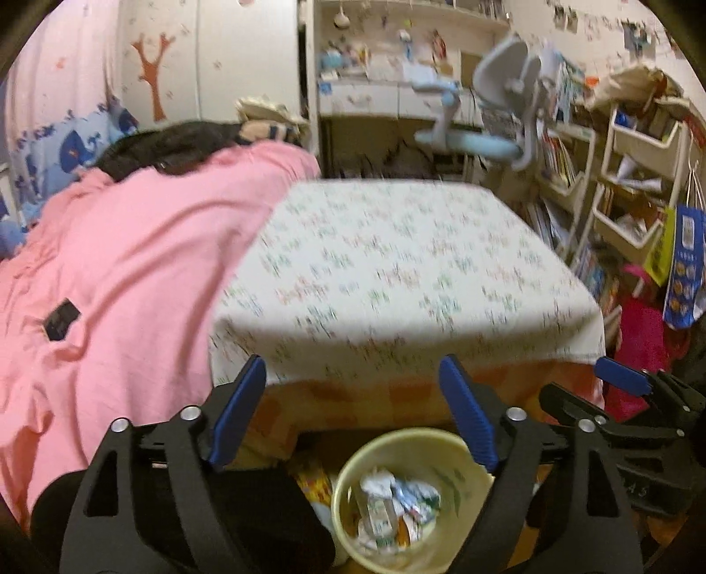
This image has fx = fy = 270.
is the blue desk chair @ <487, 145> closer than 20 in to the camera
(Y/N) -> N
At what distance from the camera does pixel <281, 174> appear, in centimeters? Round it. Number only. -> 66
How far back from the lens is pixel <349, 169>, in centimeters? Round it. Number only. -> 166
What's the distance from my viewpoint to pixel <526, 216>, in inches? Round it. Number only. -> 40
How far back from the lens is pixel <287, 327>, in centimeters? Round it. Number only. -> 26
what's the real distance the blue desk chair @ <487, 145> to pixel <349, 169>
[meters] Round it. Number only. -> 1.07
